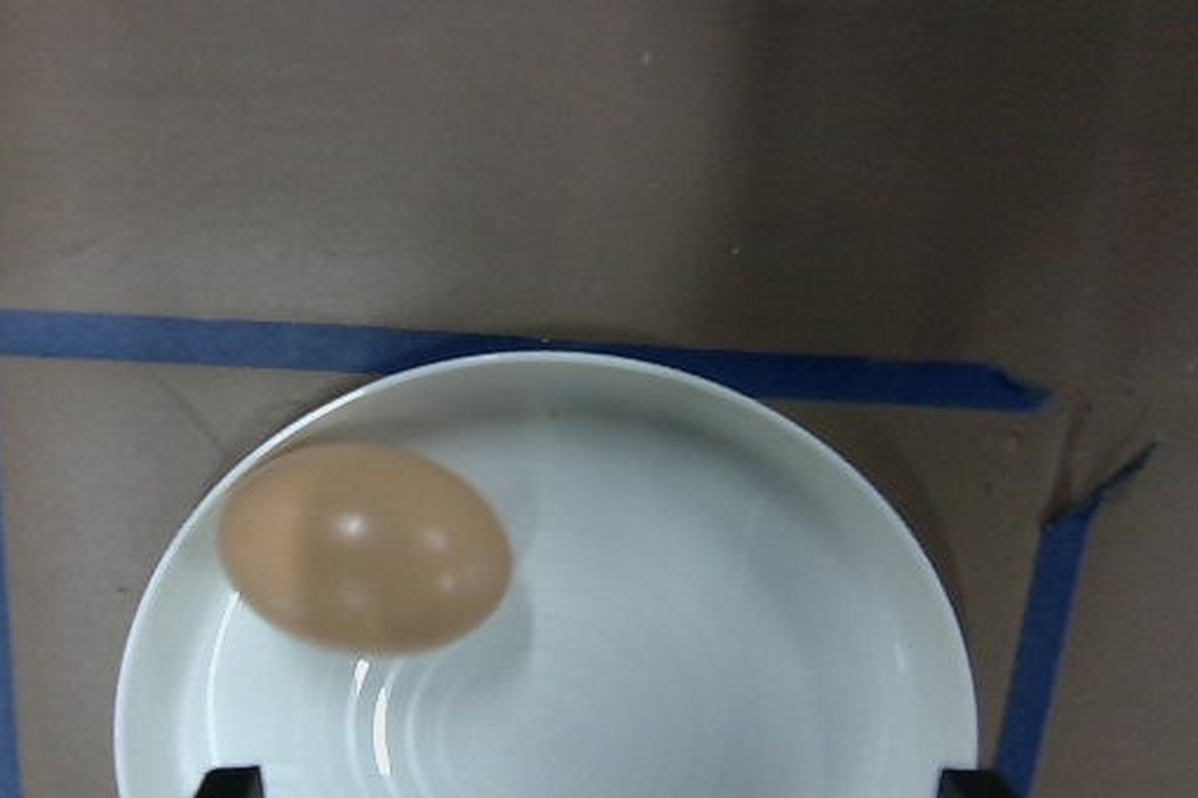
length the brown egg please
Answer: 58mm.
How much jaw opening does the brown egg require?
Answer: 41mm.
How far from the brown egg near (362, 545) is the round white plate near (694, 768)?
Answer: 98mm.
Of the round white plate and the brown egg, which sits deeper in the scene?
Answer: The round white plate.
